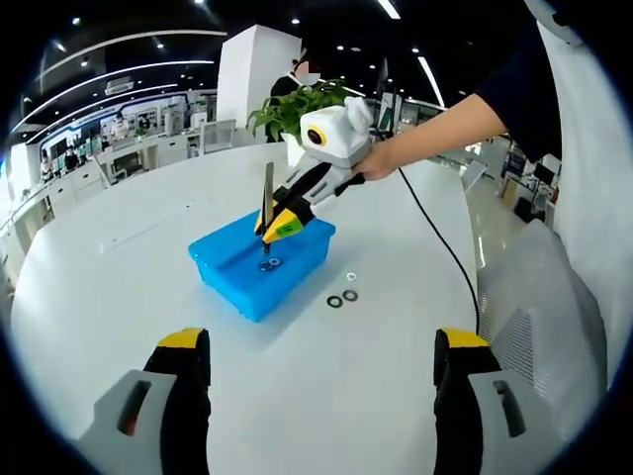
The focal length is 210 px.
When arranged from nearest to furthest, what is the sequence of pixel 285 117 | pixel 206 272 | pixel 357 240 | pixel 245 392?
1. pixel 245 392
2. pixel 206 272
3. pixel 357 240
4. pixel 285 117

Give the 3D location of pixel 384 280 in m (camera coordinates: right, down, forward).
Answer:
(0.091, 0.059, 0.284)

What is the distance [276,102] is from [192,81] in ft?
19.254

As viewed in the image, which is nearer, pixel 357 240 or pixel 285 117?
pixel 357 240

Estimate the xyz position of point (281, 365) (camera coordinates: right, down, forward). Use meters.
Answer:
(-0.037, 0.120, 0.169)

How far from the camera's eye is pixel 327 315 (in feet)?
0.747

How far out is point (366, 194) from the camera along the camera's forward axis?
0.565m

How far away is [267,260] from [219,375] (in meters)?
0.172

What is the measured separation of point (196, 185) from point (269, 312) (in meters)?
0.505

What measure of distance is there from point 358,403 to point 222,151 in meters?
1.197

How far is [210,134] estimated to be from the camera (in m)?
2.031

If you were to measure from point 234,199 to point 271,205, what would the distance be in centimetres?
27.6

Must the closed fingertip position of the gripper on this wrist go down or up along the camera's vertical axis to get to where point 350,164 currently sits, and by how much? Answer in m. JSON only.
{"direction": "up", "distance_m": 0.146}

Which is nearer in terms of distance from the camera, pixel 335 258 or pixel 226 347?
pixel 226 347

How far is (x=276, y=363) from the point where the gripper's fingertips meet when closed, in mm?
93

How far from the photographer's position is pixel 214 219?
0.380 meters

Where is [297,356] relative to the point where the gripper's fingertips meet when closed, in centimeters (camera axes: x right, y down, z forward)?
(-2.6, 5.6, 6.5)

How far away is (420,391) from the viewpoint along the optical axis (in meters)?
0.147

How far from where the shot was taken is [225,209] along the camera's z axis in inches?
16.50

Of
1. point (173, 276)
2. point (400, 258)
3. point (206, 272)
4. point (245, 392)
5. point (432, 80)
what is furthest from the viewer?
point (432, 80)

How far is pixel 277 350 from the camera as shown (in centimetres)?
18.3

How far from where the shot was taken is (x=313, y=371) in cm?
16.8

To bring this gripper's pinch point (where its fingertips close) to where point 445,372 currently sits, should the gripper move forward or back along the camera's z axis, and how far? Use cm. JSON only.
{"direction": "back", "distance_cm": 5.2}

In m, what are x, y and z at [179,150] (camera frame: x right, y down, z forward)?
(-1.694, -1.060, 1.936)

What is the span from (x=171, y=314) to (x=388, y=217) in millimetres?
448

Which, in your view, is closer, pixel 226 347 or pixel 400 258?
pixel 226 347

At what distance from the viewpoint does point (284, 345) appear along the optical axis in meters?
0.189
